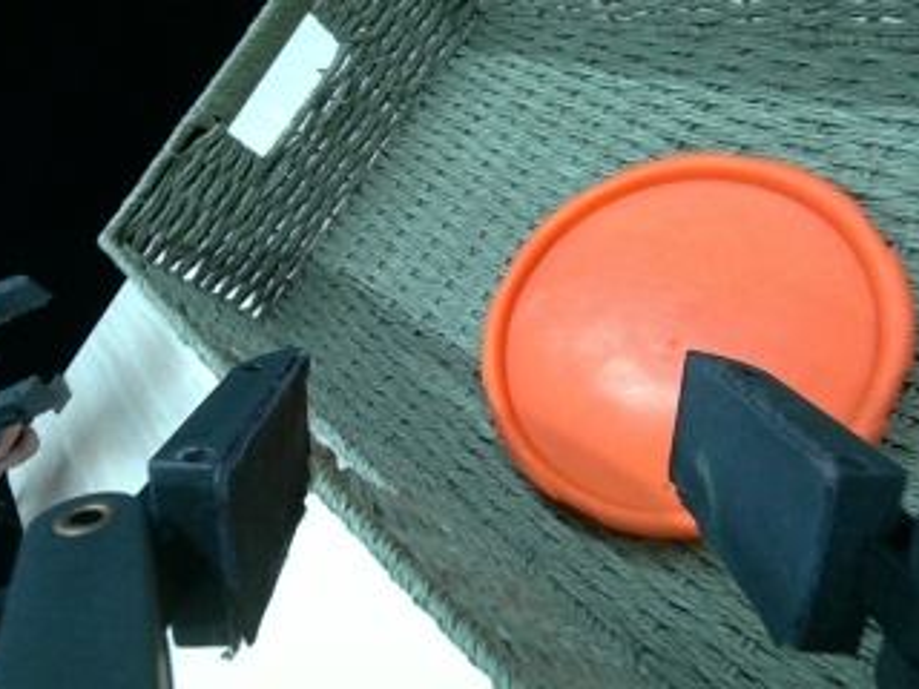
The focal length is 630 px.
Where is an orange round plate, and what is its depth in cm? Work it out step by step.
Position in the image: (696, 337)
Edges: (503, 437), (879, 237)
Size in the image = √((879 - 503)² + (437 - 237)²) = 426 px
True size ≈ 14.5 cm
Depth = focal length × true size / size in the image = 630 × 14.5 / 426 = 21.4 cm
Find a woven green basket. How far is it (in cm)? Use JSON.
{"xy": [397, 216], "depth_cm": 37.5}
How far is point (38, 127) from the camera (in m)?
0.589
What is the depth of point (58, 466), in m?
0.513
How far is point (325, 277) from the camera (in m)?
0.391
